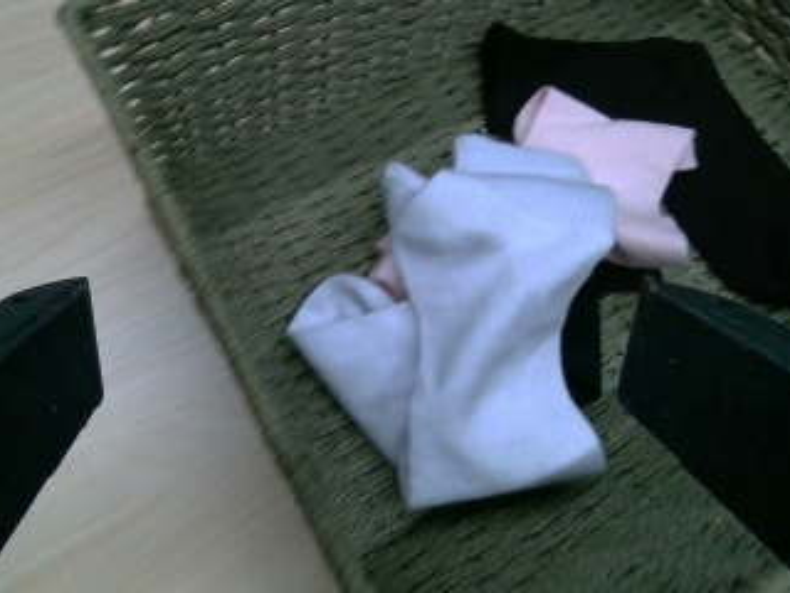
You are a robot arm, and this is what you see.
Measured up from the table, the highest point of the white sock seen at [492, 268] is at 0.07 meters.
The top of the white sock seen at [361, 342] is 0.04 meters above the table.
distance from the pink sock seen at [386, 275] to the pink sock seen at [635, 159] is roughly 0.16 meters
